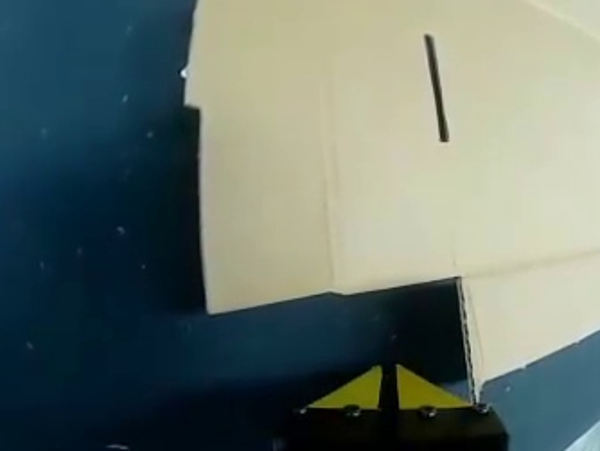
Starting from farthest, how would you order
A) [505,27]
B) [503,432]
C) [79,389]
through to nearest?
1. [505,27]
2. [79,389]
3. [503,432]

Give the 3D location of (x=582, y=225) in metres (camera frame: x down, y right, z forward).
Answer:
(-0.001, 0.128, 0.138)

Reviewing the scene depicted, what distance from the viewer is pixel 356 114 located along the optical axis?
0.112 meters

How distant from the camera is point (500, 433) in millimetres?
64

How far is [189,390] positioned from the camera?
93mm

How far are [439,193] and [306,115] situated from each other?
0.163ft

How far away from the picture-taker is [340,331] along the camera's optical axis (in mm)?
105

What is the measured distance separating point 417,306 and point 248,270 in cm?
5.3

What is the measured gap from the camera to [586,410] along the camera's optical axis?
0.130 meters

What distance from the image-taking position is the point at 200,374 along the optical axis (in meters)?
0.094

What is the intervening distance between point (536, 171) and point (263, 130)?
0.361 feet

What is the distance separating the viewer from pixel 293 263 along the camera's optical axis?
102 mm

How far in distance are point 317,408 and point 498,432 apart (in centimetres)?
4.3

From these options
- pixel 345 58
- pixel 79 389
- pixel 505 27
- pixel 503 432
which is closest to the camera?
pixel 503 432

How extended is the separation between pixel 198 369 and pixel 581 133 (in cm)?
19.2

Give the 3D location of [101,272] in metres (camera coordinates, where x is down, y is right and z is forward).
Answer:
(0.012, -0.054, 0.090)

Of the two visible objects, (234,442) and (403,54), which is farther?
(403,54)

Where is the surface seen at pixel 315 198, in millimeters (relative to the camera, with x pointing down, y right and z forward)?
(-7, 4, 106)

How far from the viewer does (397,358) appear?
0.109m

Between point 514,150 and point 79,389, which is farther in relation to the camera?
point 514,150

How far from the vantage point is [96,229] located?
91 mm

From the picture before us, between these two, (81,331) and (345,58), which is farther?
(345,58)

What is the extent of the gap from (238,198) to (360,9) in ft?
0.258
